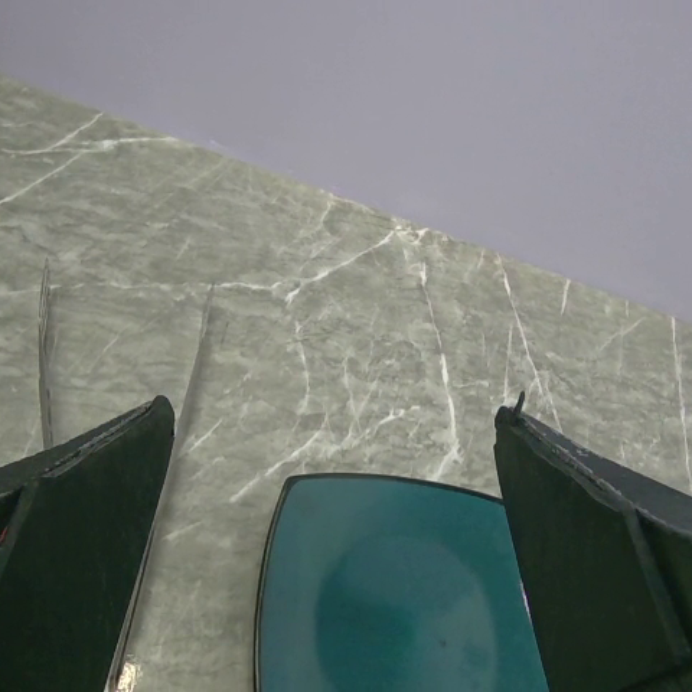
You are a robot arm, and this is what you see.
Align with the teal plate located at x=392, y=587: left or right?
Right.
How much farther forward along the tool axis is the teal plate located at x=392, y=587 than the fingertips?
2.5 cm.
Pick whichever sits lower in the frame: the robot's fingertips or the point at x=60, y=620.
The point at x=60, y=620.
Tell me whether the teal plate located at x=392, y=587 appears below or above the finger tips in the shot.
Below.
